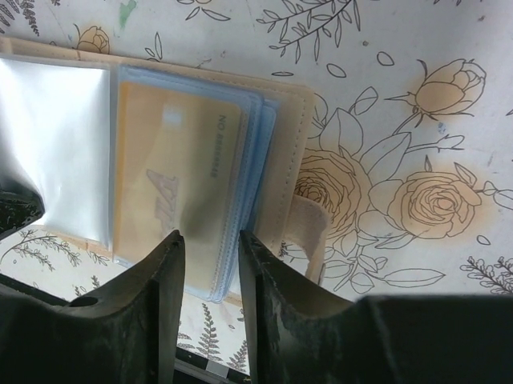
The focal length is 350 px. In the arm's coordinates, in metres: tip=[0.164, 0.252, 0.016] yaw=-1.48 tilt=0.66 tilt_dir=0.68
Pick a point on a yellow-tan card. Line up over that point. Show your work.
Yellow-tan card: at (175, 177)
Where the gripper would land: (212, 237)
Offset right in the image ≈ -0.017 m
Offset up in the image ≈ 0.027 m
Image right, in the arm's axes = (cos(yaw), sin(yaw)) = (cos(-1.48), sin(-1.48)) = (0.091, -0.996)
Image up, in the arm's axes = (-sin(yaw), cos(yaw)) = (0.996, 0.091)
Move = offset right × image right + offset up × image up = -0.017 × (0.091, -0.996) + 0.027 × (0.996, 0.091) = (0.025, 0.019) m
Target = tip + move = (0.164, 0.252) + (0.025, 0.019) = (0.189, 0.271) m
Length of the move = √(0.025² + 0.019²) = 0.031 m
Lined up already (within 0.02 m)? 0.031 ≥ 0.02, so no
